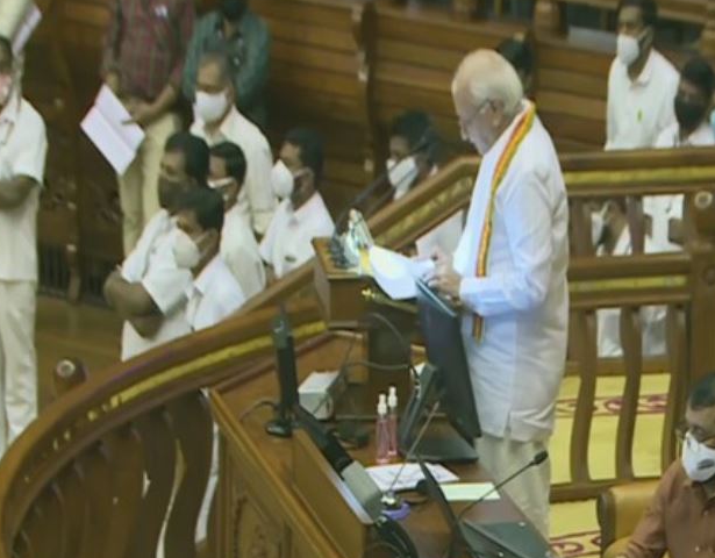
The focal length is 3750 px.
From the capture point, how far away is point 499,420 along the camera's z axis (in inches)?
372

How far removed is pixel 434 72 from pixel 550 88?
940mm

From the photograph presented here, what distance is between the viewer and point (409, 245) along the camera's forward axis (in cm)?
1242

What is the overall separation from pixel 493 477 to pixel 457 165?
10.4 feet

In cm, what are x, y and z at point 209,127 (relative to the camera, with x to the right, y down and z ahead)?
(-62, -64, 1579)

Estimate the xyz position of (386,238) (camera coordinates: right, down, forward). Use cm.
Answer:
(10, -13, 1235)

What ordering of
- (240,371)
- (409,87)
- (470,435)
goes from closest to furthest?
1. (470,435)
2. (240,371)
3. (409,87)

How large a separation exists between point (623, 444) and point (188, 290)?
1.51 metres

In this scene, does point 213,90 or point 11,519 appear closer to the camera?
point 11,519

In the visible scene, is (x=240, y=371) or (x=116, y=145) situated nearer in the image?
(x=240, y=371)

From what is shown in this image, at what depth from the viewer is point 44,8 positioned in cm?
2028

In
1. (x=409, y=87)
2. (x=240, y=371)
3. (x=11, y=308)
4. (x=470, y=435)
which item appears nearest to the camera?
(x=470, y=435)

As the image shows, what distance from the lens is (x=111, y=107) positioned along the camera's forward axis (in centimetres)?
1633

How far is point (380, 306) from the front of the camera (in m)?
9.34

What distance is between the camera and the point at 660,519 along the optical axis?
8489mm

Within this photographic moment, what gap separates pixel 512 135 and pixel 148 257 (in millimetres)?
3542

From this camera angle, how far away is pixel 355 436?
359 inches

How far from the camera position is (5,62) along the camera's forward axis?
47.0 ft

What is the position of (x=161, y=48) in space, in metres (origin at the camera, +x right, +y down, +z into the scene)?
(-0.94, -1.10, 17.91)

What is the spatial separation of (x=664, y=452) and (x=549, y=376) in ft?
8.70

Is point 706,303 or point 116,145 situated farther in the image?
point 116,145

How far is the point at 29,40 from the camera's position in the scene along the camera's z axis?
2055 cm

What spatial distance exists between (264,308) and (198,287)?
0.76 m
